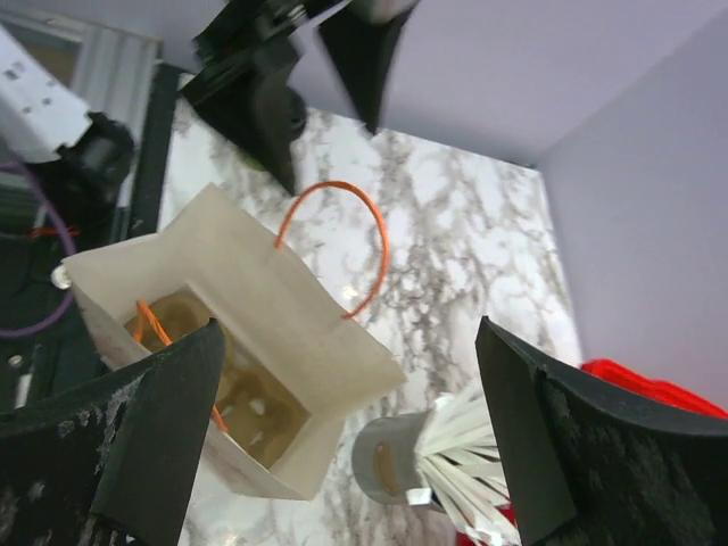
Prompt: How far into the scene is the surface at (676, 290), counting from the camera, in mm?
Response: 671 mm.

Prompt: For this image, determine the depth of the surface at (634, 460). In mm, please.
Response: 62 mm.

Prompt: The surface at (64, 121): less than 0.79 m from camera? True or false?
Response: True.

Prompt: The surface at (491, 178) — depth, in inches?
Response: 34.1 in.

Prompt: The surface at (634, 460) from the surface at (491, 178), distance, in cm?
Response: 85.8 cm.

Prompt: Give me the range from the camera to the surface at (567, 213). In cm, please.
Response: 87.6 cm.

